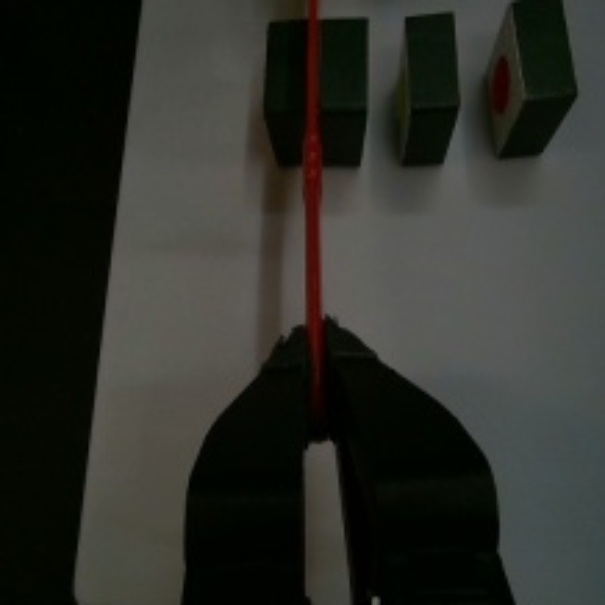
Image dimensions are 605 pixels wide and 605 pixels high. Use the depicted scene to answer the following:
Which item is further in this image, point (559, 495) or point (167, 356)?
point (167, 356)

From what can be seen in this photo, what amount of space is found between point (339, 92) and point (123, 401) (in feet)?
0.485

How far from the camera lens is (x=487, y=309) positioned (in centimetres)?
19.9

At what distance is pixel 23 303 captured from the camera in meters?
0.229

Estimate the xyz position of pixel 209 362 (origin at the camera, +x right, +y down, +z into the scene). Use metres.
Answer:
(-0.045, 0.022, 0.210)

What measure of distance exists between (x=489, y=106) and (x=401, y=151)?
0.048 metres

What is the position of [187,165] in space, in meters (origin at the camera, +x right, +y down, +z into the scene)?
(-0.063, -0.056, 0.235)

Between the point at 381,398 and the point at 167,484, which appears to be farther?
the point at 167,484

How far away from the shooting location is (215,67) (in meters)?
0.246

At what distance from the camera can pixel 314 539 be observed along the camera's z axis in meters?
0.187

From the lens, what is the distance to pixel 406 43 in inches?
7.37

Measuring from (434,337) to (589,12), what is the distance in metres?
0.155

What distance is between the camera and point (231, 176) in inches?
9.06

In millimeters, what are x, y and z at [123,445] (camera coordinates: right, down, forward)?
(-86, 51, 205)

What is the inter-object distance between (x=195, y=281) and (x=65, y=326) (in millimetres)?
72

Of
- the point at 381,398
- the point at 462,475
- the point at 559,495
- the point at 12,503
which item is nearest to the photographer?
the point at 462,475

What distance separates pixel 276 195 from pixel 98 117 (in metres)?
0.116

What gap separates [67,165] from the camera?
0.246 m

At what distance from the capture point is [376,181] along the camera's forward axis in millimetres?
218

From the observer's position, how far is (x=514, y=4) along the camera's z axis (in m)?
0.186

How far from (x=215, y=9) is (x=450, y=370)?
0.202 metres

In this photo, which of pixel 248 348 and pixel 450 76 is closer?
pixel 450 76

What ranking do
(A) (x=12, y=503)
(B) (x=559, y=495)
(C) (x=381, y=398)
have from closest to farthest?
(C) (x=381, y=398) → (B) (x=559, y=495) → (A) (x=12, y=503)
